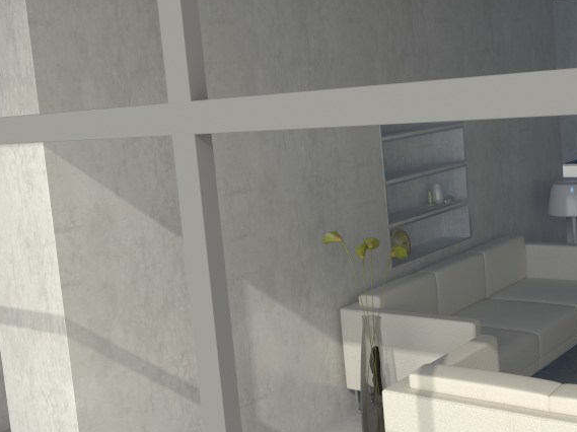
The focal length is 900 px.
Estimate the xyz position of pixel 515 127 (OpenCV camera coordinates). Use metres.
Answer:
(1.61, -0.63, 6.33)

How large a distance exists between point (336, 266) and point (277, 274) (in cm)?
47

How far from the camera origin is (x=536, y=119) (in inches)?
259

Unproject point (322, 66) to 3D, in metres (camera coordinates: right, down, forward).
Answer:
(0.18, -0.78, 4.66)

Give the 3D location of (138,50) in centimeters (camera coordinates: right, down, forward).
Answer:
(-62, -69, 373)

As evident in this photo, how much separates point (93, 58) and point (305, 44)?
1332 mm

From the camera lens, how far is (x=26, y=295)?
11.9 feet

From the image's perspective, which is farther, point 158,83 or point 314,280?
point 314,280

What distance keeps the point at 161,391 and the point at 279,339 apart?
2.52 ft

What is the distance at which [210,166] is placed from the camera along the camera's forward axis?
1363 millimetres

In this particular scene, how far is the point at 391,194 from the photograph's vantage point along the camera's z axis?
18.2 ft

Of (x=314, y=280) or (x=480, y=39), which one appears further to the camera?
(x=480, y=39)

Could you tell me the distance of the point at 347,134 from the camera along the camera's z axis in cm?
483

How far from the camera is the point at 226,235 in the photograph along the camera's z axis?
4.15 m

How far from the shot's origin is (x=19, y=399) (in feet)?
12.5

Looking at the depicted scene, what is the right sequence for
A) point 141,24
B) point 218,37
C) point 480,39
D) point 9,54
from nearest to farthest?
point 9,54
point 141,24
point 218,37
point 480,39

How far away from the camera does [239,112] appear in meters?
1.27

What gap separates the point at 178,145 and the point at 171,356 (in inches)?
105

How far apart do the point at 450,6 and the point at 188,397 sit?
120 inches

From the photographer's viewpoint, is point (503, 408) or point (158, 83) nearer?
point (503, 408)

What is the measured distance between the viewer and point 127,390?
12.3 feet

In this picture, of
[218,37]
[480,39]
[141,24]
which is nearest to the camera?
[141,24]

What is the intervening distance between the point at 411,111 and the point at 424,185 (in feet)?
15.7
